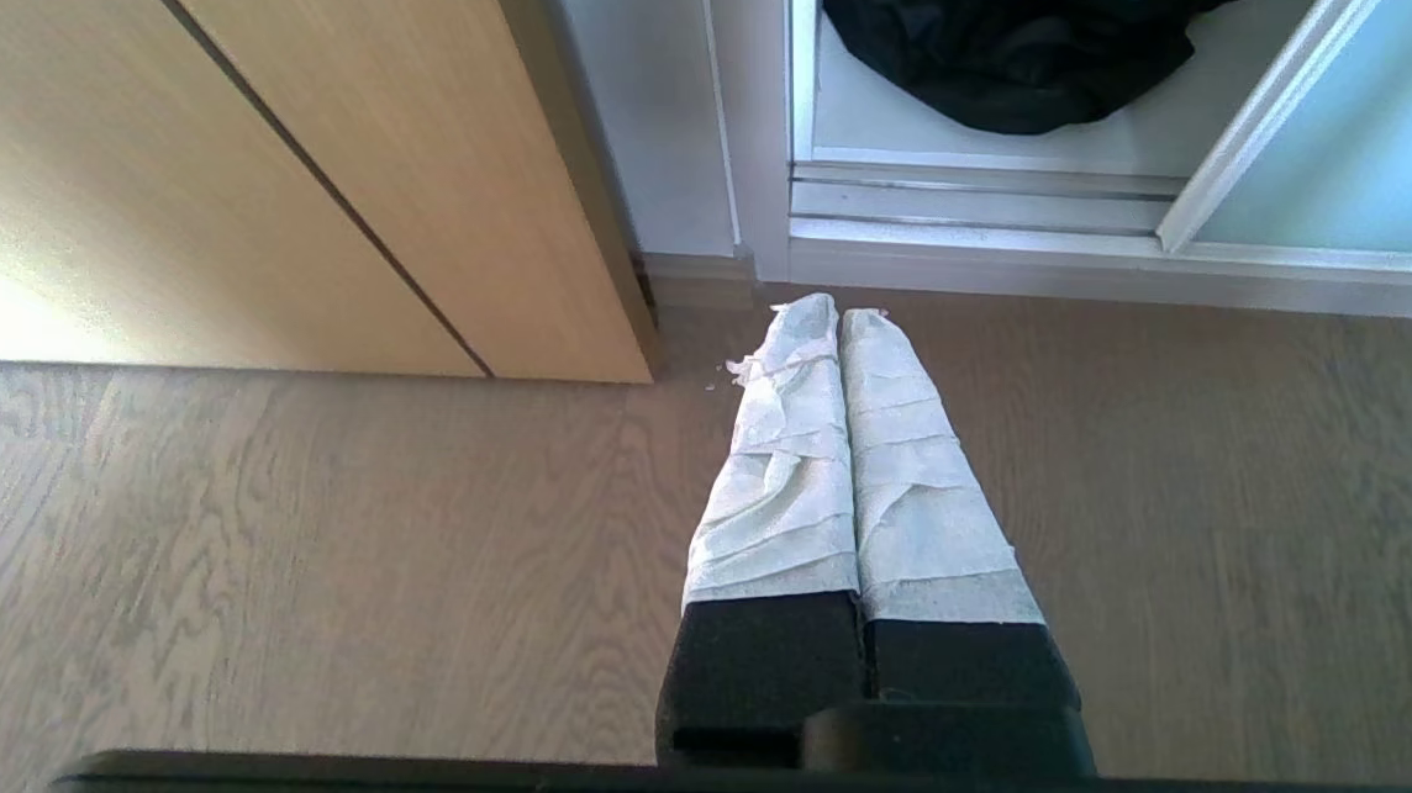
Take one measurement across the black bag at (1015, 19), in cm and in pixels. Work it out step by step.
Physical size ≈ 35.3 cm
Edge pixels: (831, 19), (1189, 19)
Size in the image = 1189 − 831 = 358 px
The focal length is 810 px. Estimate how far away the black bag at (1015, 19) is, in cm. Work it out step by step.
Depth = focal length × physical size ÷ size in the image = 810 × 35.3 ÷ 358 = 79.9 cm
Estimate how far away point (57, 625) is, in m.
0.72
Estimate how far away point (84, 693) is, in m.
0.69
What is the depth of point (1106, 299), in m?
0.81
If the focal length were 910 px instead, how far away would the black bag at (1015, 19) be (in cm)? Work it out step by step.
Depth = focal length × physical size ÷ size in the image = 910 × 35.3 ÷ 358 = 89.7 cm
